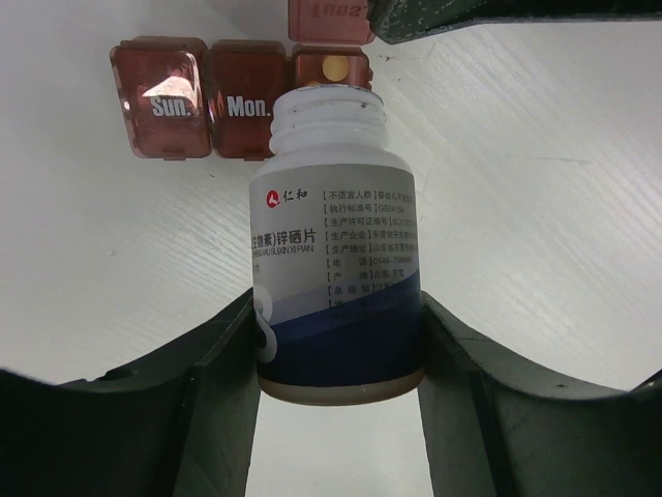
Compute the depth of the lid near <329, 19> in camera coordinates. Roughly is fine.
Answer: Depth: 0.12 meters.
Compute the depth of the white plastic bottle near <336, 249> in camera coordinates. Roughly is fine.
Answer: Depth: 0.10 meters.
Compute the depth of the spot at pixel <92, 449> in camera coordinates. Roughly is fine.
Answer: Depth: 0.05 meters.
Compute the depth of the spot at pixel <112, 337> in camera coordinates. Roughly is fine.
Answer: Depth: 0.21 meters.
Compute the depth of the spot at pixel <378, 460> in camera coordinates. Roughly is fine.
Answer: Depth: 0.28 meters.
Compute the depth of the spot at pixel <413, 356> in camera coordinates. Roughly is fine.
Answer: Depth: 0.11 meters.
